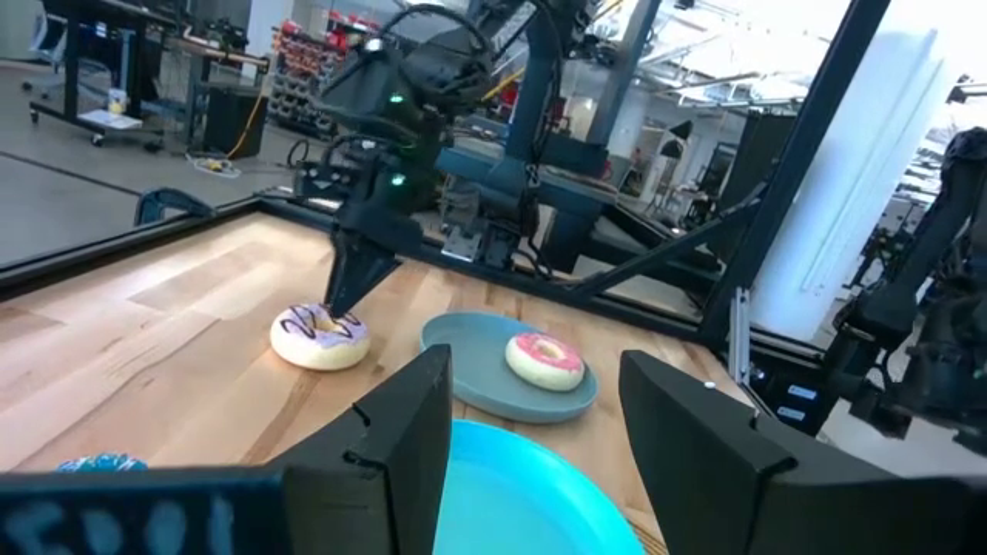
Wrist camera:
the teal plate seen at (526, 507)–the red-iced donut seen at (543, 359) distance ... 179 mm.
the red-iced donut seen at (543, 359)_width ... 77 mm.
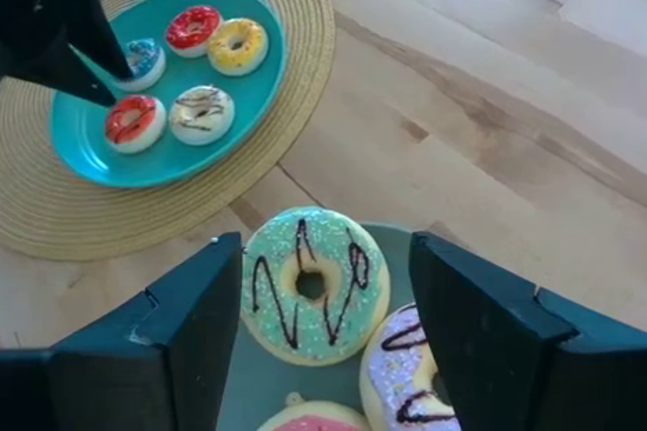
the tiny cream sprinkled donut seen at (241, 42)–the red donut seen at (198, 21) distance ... 54 mm.
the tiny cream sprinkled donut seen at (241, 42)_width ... 47 mm.
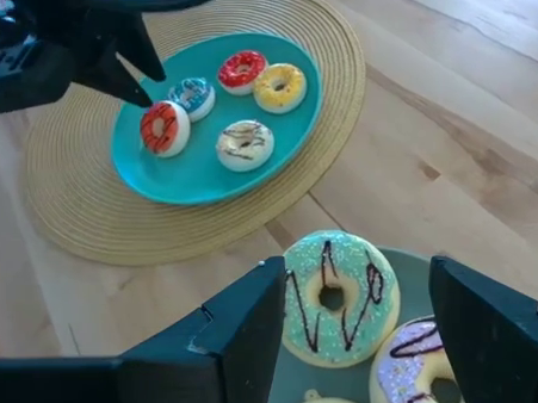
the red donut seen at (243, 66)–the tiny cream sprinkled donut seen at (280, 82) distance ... 50 mm.
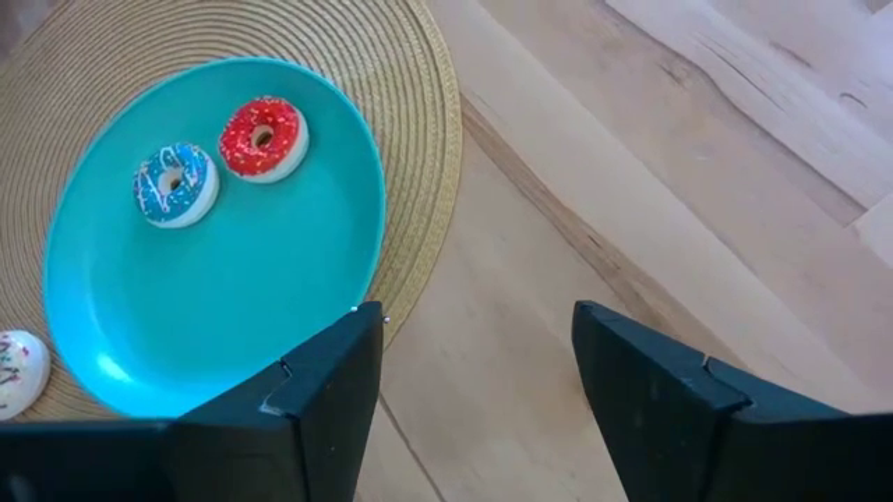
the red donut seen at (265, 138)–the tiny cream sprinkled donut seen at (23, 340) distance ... 177 mm.
